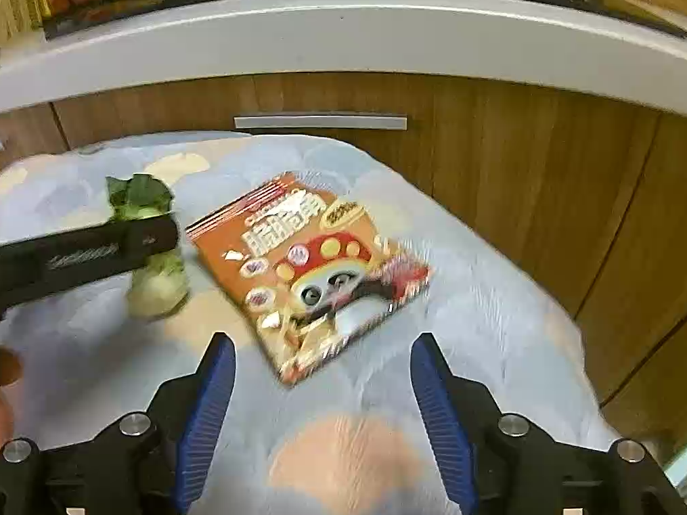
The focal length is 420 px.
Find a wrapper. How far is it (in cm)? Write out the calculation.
Position in the image: (311, 272)
Opposite edges: (237, 308), (371, 216)
Size in pixels = sqrt((371 - 237)^2 + (308 - 216)^2) = 163 px
True size: about 8.3 cm
Depth = focal length * true size / size in pixels = 420 * 8.3 / 163 = 21.4 cm
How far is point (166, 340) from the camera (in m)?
0.19
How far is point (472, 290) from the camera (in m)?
0.20
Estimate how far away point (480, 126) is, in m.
0.31
